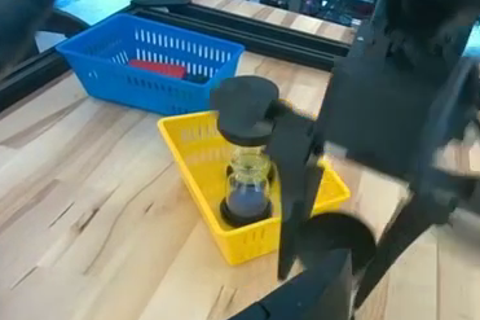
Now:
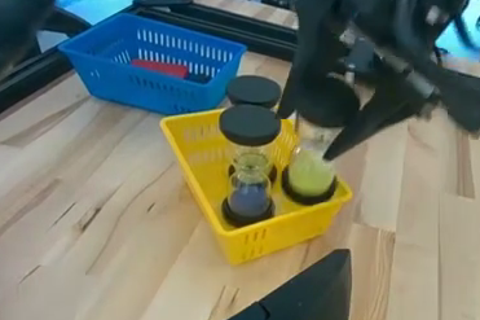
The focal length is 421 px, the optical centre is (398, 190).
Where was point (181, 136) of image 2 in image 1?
[179, 137]
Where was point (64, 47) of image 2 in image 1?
[61, 47]
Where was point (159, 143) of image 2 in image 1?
[157, 143]
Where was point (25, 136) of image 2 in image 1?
[22, 137]
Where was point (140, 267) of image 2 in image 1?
[138, 267]
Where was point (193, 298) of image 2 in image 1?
[191, 298]
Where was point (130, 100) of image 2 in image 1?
[128, 100]
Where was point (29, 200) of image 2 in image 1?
[26, 200]
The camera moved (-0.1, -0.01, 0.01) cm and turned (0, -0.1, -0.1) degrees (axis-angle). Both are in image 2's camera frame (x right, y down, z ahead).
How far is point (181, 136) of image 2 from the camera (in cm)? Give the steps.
Match in image 1: (179, 137)
Lens distortion: small
Corrected for the turn = (179, 137) rotated by (0, 0.1, 0.1) degrees = (180, 137)
Disparity in x = 180 - 181 = -1 px, too small to triangulate
Depth by eye ≈ 37.8 cm
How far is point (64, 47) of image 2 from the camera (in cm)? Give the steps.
Match in image 1: (61, 47)
Lens distortion: too large to triangulate
Depth by eye ≈ 41.7 cm
